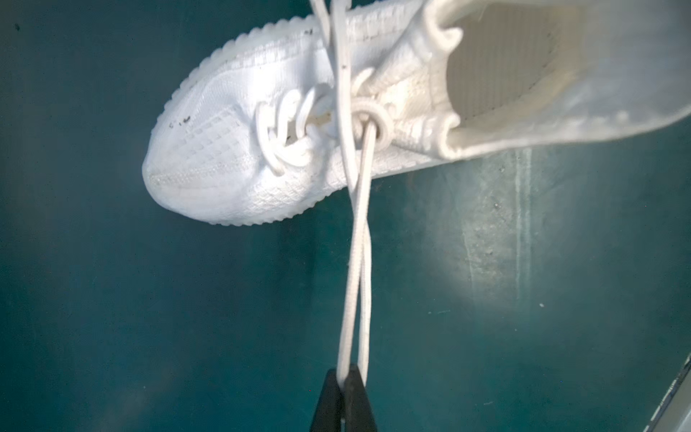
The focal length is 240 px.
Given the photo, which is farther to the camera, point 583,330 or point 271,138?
point 583,330

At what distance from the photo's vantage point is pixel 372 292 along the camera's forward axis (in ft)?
0.608

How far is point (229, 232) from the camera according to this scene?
19.1 cm

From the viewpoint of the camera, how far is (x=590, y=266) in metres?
0.158

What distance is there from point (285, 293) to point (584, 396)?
0.784 feet

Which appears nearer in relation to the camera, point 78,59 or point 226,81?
point 226,81

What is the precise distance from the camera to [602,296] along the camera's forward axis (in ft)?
0.529

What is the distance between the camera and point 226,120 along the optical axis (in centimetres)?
12.6

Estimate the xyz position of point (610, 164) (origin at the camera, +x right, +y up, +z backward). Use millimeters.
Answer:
(159, 40, -142)

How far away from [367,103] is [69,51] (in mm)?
234

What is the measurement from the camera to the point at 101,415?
0.272 metres

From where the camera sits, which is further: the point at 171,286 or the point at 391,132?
the point at 171,286

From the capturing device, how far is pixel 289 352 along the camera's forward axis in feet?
0.691

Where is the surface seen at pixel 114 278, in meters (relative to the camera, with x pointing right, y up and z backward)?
(-0.206, -0.035, -0.220)

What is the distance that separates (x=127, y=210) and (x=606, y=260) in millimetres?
353

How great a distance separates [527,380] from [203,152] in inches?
10.57

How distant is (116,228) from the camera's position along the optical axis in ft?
0.675

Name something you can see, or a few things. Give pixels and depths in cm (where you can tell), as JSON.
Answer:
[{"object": "tongue", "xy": [405, 98], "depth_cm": 9.9}, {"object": "lace", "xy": [355, 262]}]
